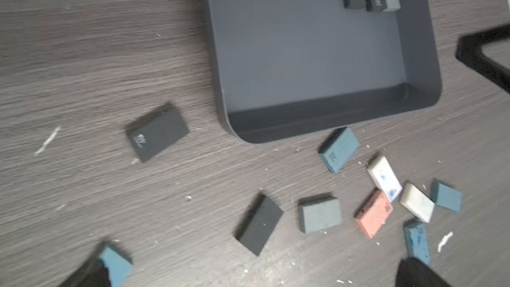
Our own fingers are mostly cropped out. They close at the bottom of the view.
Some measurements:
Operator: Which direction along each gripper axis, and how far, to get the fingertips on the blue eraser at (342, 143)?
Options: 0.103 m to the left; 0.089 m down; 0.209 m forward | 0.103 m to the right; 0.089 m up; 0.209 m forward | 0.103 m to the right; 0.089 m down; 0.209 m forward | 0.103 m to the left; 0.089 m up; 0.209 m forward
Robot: 0.103 m to the right; 0.089 m down; 0.209 m forward
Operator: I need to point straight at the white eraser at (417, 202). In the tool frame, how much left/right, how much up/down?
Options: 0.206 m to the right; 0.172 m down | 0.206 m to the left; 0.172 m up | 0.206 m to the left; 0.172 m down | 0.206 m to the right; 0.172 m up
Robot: 0.206 m to the right; 0.172 m down
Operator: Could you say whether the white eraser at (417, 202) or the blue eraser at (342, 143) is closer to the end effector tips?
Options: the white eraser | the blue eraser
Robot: the blue eraser
